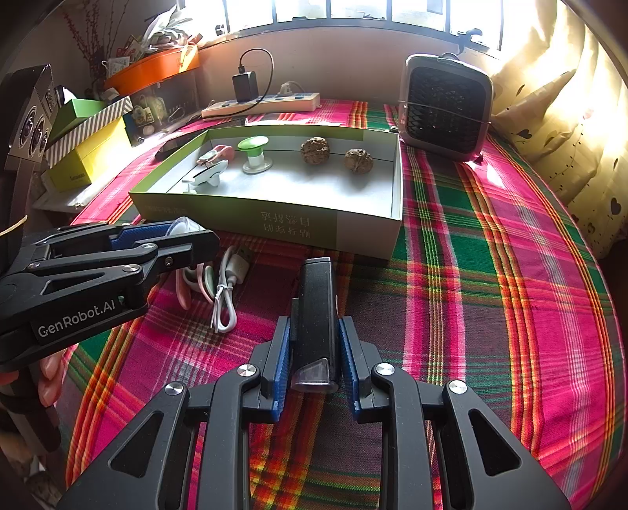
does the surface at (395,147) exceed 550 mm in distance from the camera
No.
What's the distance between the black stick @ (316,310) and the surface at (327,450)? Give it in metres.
0.069 m.
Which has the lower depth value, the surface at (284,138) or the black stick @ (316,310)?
The black stick @ (316,310).
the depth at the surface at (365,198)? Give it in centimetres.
19.9 cm.
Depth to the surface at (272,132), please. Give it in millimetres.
250 mm.
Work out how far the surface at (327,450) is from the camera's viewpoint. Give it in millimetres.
88 mm.
